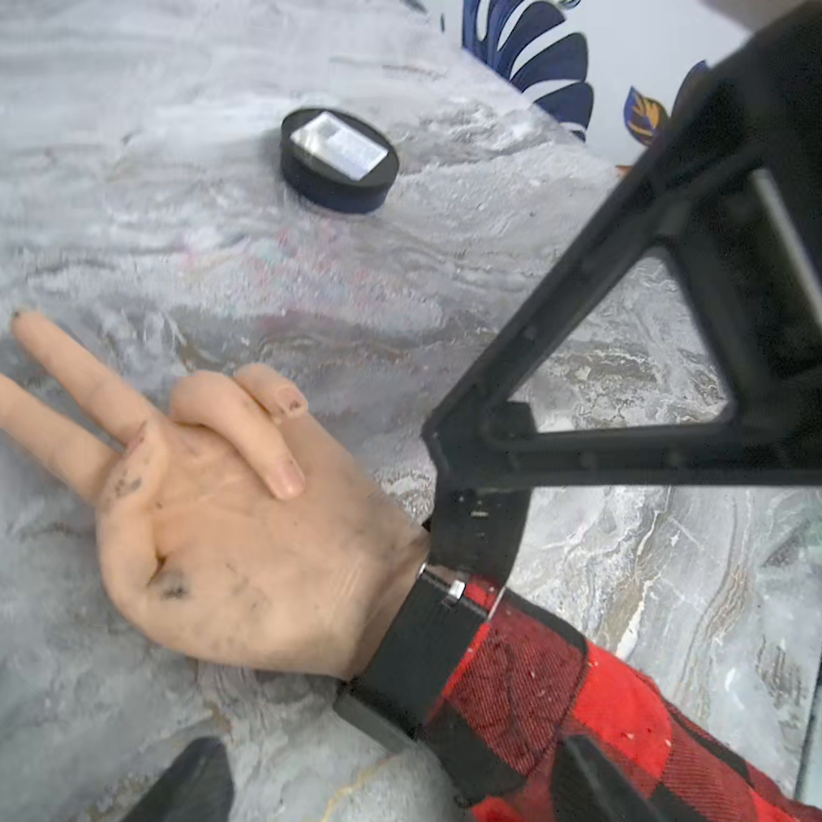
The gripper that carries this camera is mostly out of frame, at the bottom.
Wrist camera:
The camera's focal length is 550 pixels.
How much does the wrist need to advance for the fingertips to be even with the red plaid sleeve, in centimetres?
5.2
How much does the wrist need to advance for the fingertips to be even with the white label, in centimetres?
35.7
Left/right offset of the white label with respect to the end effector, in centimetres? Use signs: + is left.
4.4
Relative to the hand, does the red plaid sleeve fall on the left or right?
right
